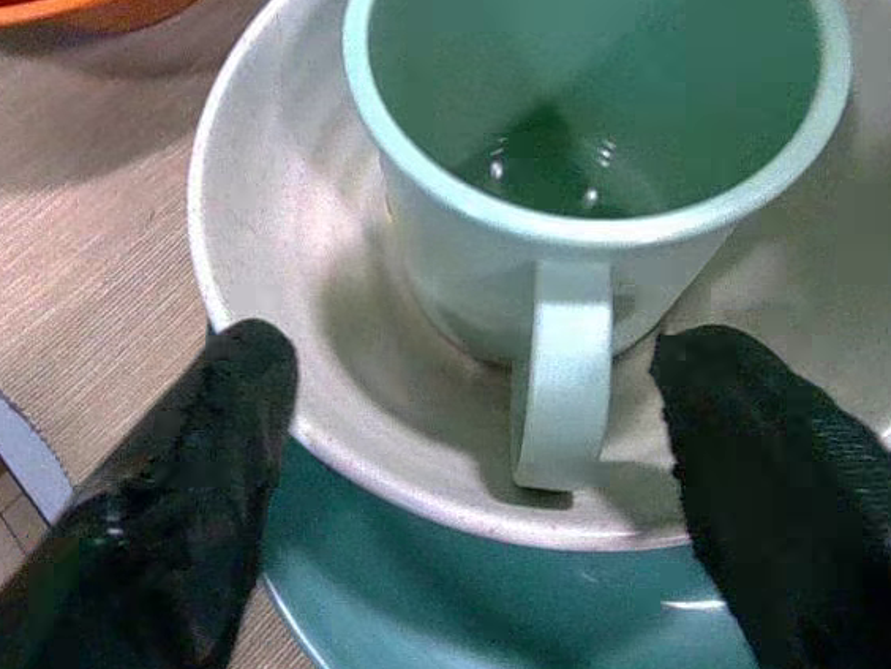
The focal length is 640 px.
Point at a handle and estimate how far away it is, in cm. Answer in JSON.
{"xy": [561, 385], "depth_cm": 10.3}
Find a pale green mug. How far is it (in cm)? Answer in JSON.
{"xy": [582, 100], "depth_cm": 16.4}
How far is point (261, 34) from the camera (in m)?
0.133
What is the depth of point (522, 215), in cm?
9.9
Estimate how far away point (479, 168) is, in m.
0.177
